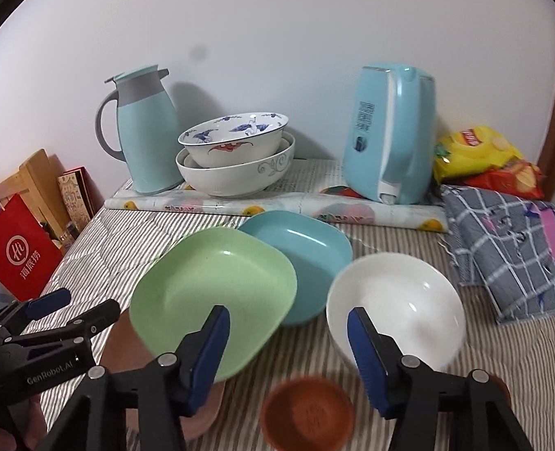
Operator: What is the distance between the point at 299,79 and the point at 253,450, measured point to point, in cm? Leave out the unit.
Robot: 52.6
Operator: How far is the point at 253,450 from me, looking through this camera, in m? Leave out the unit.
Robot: 0.147
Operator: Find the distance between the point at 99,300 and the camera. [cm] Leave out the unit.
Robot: 27.7
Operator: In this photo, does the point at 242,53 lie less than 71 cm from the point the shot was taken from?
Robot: Yes
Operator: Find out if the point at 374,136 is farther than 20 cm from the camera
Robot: Yes
